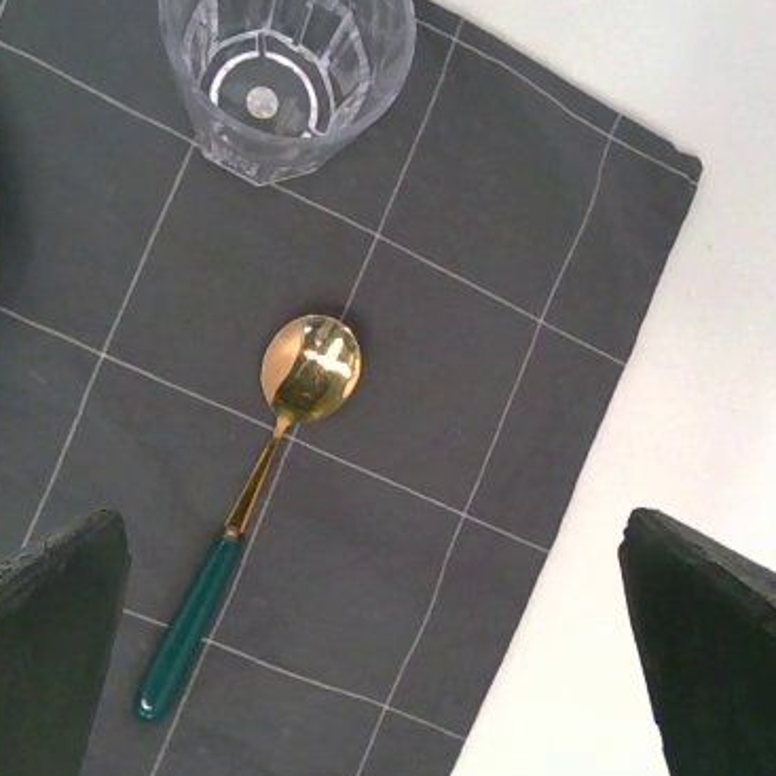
**Question:** Exercise: find the lateral displacement from the fingertips to the spoon @ 313,358. A rough figure will do.
**Answer:** 1 in left, approximately.

**Question:** Exercise: find the lateral displacement from the fingertips to the green handle @ 176,652. A rough figure will do.
**Answer:** 3 in left, approximately.

**Question:** how far ahead along the gripper direction is the spoon @ 313,358
A rough figure will do.
**Answer:** 6 in more.

